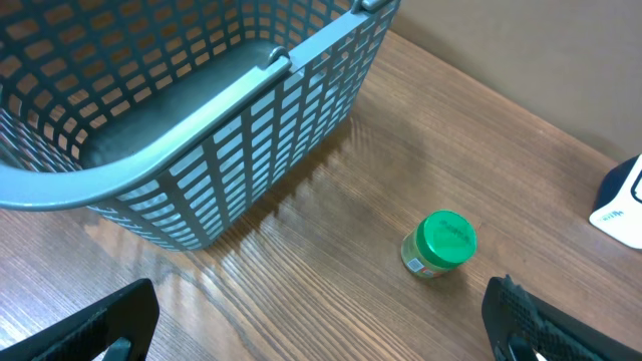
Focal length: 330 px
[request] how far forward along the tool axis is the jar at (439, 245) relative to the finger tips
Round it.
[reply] 23 centimeters
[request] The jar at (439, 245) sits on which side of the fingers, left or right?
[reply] right
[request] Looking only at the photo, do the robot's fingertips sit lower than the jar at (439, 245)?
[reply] yes
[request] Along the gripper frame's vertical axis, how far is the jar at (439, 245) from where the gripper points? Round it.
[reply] 16 centimeters down
